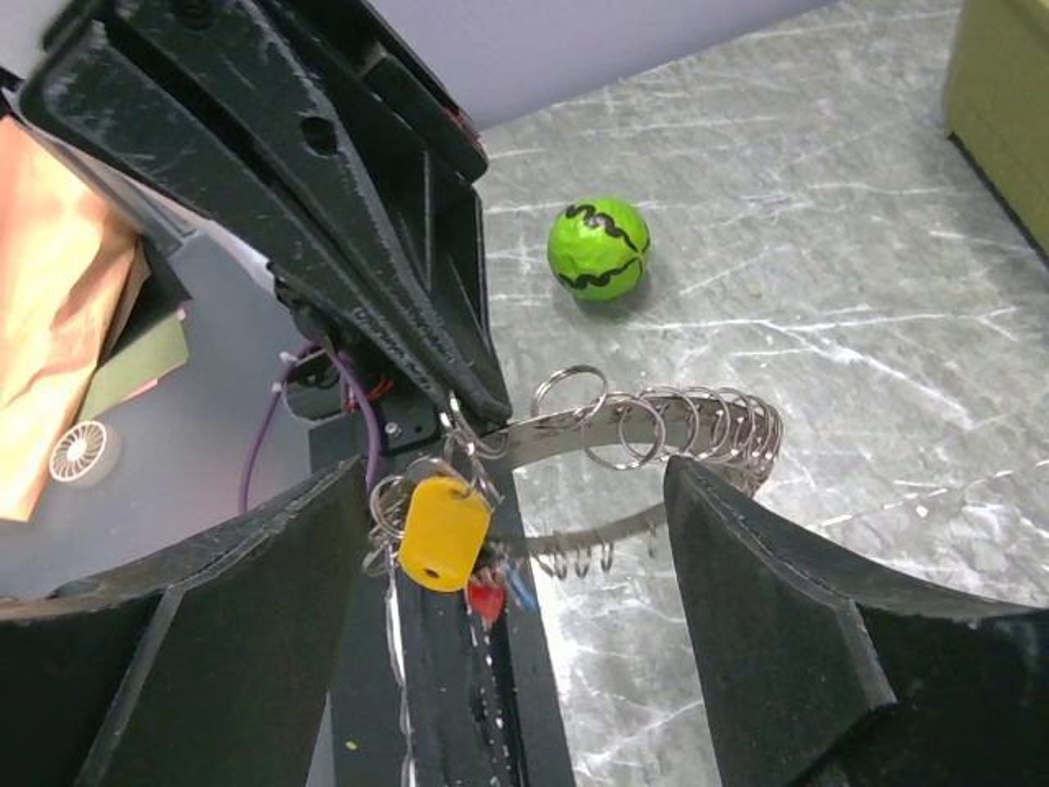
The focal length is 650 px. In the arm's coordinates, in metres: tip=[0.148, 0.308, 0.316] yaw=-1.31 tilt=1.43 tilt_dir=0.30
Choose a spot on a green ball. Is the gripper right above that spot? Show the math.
Green ball: pixel (599, 241)
Spot straight below the gripper: (655, 666)
Offset right in the image ≈ -0.009 m
Offset up in the image ≈ 0.286 m
Image right, in the arm's axes = (cos(yaw), sin(yaw)) = (cos(-1.31), sin(-1.31)) = (0.258, -0.966)
Image up, in the arm's axes = (-sin(yaw), cos(yaw)) = (0.966, 0.258)
Move = offset right · image right + offset up · image up = -0.009 · (0.258, -0.966) + 0.286 · (0.966, 0.258) = (0.274, 0.082) m
Goal = tip + move = (0.148, 0.308) + (0.274, 0.082) = (0.422, 0.390) m
Distance to move = √(0.274² + 0.082²) = 0.286 m
Lined up (within 0.02 m)? 0.286 ≥ 0.02, so no
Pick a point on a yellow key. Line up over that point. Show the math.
Yellow key: pixel (449, 517)
Spot straight below the gripper: (655, 666)
Offset right in the image ≈ -0.028 m
Offset up in the image ≈ 0.001 m
Image right, in the arm's axes = (cos(yaw), sin(yaw)) = (cos(-1.31), sin(-1.31)) = (0.258, -0.966)
Image up, in the arm's axes = (-sin(yaw), cos(yaw)) = (0.966, 0.258)
Move = offset right · image right + offset up · image up = -0.028 · (0.258, -0.966) + 0.001 · (0.966, 0.258) = (-0.006, 0.027) m
Goal = tip + move = (0.148, 0.308) + (-0.006, 0.027) = (0.142, 0.335) m
Distance to move = √((-0.006)² + 0.027²) = 0.028 m
Lined up before moving (within 0.02 m)? 0.028 ≥ 0.02, so no
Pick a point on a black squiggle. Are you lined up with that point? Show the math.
Black squiggle: pixel (584, 279)
Spot straight below the gripper: (655, 666)
Offset right in the image ≈ -0.025 m
Offset up in the image ≈ 0.272 m
Image right, in the arm's axes = (cos(yaw), sin(yaw)) = (cos(-1.31), sin(-1.31)) = (0.258, -0.966)
Image up, in the arm's axes = (-sin(yaw), cos(yaw)) = (0.966, 0.258)
Move = offset right · image right + offset up · image up = -0.025 · (0.258, -0.966) + 0.272 · (0.966, 0.258) = (0.256, 0.094) m
Goal = tip + move = (0.148, 0.308) + (0.256, 0.094) = (0.404, 0.402) m
Distance to move = √(0.256² + 0.094²) = 0.273 m
Lined up (within 0.02 m)? 0.273 ≥ 0.02, so no
